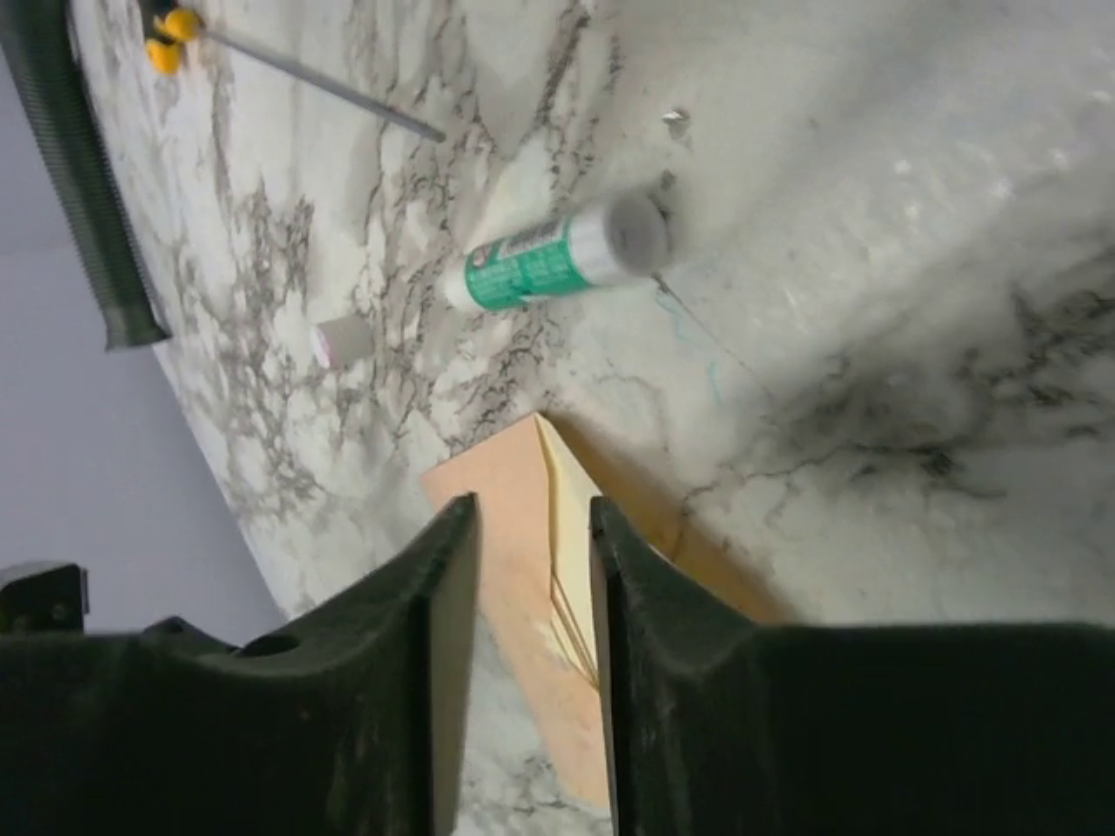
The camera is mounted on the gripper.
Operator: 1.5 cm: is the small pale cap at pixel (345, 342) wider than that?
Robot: yes
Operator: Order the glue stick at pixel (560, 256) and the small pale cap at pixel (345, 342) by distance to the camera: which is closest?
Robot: glue stick
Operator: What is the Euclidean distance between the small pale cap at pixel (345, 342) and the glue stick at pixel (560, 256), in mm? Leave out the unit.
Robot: 166
